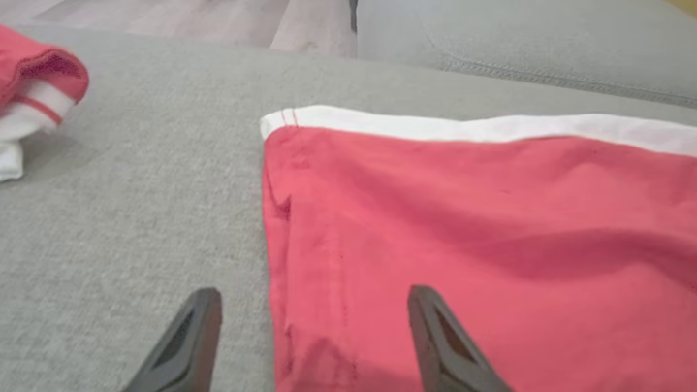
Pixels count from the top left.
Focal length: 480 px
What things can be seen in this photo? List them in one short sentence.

In view are a large red cloth with a white edge, part of another red and white cloth, a grey fabric surface, a light floor and two dark gripper fingers.

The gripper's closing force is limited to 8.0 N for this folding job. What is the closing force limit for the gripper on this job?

8.0 N

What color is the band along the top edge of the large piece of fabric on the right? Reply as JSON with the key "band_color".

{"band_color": "white"}

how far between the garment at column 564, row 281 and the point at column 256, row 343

It's about 0.101 meters.

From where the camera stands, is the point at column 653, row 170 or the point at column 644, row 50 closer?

The point at column 653, row 170, it seems.

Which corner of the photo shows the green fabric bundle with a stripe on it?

The striped fabric bundle is in the upper left, but it is red and white, not green.

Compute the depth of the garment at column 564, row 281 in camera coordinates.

Looks like 0.157 meters.

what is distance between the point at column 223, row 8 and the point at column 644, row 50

1.498 meters or so.

